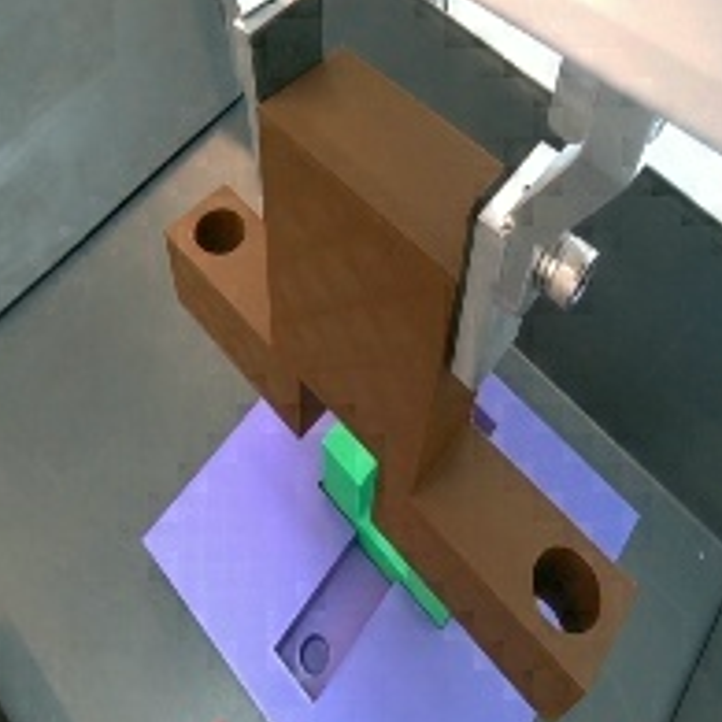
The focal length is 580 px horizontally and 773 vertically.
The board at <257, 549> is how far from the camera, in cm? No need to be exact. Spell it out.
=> Thirty-six centimetres.
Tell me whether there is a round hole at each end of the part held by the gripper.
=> Yes, the held part has a round hole at each end.
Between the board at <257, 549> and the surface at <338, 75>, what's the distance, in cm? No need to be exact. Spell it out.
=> Twenty-six centimetres.
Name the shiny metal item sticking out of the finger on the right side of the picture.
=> A bolt or screw head
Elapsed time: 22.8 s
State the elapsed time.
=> 22.8 s
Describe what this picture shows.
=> A gripper with metal fingers holds a brown block-shaped part above a purple plate with a recessed slot and a small green piece, all on a grey surface.
